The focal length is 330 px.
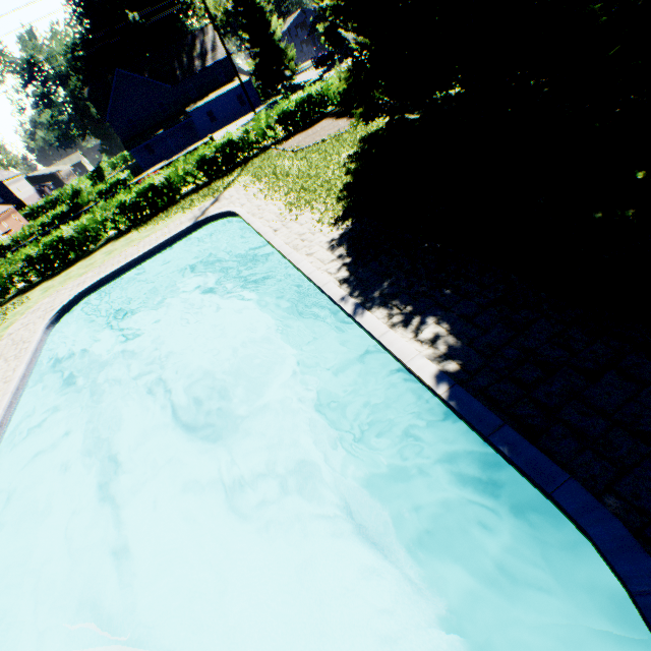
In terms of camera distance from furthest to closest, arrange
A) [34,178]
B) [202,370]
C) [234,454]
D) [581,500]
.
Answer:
1. [34,178]
2. [202,370]
3. [234,454]
4. [581,500]

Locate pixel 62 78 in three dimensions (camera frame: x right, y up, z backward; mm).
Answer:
(-55335, 51910, -68500)

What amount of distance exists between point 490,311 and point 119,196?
23589 millimetres

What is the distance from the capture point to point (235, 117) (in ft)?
158

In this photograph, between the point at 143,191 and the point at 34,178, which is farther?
the point at 34,178

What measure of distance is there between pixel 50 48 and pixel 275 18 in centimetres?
6336

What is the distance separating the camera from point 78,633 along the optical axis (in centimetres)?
665

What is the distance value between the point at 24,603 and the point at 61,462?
13.6 feet

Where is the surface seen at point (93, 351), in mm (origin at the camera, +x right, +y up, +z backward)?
(-11481, -1281, -16078)

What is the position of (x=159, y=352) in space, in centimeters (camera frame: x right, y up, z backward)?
(-740, -120, -1449)

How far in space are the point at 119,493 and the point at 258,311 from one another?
7490mm

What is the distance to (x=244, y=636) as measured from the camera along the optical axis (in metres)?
5.46

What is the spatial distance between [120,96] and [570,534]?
205 feet

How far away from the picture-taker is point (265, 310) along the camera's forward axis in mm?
13312

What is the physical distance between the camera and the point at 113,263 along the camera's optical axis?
1714 centimetres

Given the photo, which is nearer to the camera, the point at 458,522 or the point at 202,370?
the point at 458,522

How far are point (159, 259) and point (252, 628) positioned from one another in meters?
15.9

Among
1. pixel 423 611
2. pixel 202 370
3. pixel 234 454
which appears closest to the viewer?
pixel 423 611

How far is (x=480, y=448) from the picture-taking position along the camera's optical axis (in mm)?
4766

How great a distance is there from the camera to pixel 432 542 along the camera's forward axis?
5344 mm

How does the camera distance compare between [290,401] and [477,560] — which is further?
[290,401]

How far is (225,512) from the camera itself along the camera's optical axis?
288 inches

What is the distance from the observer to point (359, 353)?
29.6 ft
